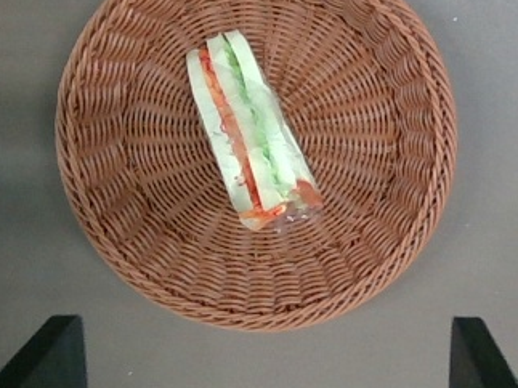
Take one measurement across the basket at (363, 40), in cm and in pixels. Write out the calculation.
Physical span: about 29.1 cm
Opposite edges: (55, 133), (456, 133)
Apparent span = 456 - 55 = 401 px
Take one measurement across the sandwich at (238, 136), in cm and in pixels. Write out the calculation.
Physical span: about 5.0 cm
Opposite edges: (212, 148), (282, 117)
Apparent span = sqrt((282 - 212)^2 + (148 - 117)^2) = 77 px
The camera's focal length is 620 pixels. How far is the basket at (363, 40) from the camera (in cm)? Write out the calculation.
Distance = focal length * physical span / apparent span = 620 * 29.1 / 401 = 45.0 cm
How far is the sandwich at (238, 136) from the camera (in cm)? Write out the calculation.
Distance = focal length * physical span / apparent span = 620 * 5.0 / 77 = 40.3 cm
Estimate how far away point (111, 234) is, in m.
0.472
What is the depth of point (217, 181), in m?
0.495
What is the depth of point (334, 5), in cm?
46.6
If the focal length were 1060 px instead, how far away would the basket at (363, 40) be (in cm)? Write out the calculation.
Distance = focal length * physical span / apparent span = 1060 * 29.1 / 401 = 76.9 cm
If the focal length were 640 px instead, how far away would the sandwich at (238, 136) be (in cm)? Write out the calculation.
Distance = focal length * physical span / apparent span = 640 * 5.0 / 77 = 41.6 cm
